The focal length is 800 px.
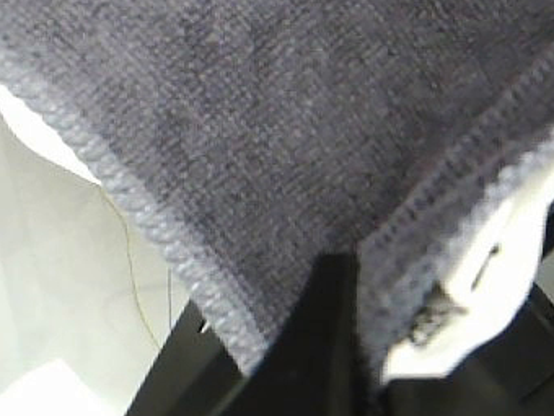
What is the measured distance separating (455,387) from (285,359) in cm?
1.8

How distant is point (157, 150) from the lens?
0.142m

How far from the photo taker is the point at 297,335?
9.5cm

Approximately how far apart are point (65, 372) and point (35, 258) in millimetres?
157

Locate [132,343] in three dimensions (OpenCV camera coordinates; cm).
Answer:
(-13.5, 12.6, 81.2)

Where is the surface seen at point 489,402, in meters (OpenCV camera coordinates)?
(0.021, 0.019, 0.080)

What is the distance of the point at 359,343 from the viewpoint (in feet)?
0.313

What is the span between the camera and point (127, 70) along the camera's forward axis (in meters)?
0.140

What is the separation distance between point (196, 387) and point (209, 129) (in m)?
0.147

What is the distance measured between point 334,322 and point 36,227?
32.86 inches

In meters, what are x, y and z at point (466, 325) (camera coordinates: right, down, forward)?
(0.022, 0.014, 0.095)

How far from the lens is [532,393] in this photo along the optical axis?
0.304 metres

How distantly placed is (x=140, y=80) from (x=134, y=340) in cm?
69.8

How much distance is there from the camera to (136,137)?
14.2 centimetres

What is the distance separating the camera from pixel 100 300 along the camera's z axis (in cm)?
83.8

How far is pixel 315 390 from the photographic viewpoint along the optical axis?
0.084 m

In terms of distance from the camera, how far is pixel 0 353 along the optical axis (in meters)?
0.760

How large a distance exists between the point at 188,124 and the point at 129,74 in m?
0.013
